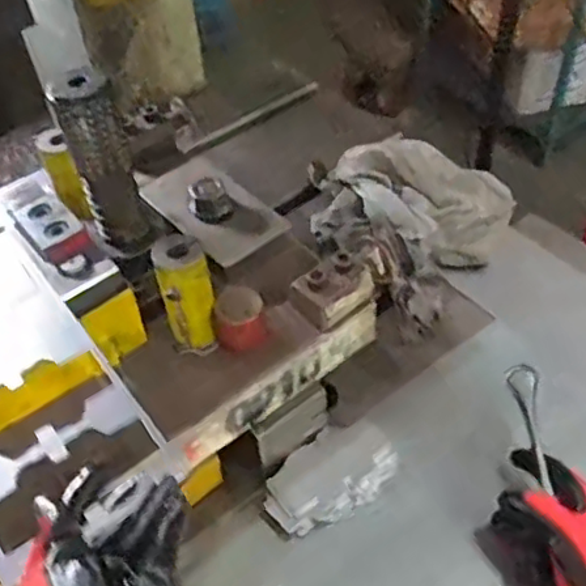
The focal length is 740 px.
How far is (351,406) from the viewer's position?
742mm

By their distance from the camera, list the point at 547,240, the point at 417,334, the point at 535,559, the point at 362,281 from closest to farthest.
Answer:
the point at 535,559
the point at 362,281
the point at 417,334
the point at 547,240

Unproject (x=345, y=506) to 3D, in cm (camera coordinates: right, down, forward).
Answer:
(4.6, 18.5, 64.1)

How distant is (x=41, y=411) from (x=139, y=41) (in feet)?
2.141

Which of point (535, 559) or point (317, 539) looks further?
point (317, 539)

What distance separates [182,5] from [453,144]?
1.565 meters

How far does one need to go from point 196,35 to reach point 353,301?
0.647 metres

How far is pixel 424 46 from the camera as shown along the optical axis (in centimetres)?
278.1

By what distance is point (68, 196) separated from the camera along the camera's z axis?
0.702 metres

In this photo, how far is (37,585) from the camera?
1.273 feet

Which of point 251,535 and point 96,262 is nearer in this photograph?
point 96,262

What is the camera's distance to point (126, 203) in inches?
24.08

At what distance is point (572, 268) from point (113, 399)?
569 mm

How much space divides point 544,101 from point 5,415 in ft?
8.076

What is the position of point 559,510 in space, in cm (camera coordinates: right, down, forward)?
(19.9, 16.3, 55.5)

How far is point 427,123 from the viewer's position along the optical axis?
2.501m

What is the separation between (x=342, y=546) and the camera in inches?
25.28

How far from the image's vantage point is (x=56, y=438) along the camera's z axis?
478 mm

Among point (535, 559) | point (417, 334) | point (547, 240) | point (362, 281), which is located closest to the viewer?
point (535, 559)

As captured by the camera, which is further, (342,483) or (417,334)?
(417,334)

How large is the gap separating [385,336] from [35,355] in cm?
38.9

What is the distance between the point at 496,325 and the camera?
794 millimetres

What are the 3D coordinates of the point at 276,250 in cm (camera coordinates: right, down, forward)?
(-1.5, -4.0, 69.9)
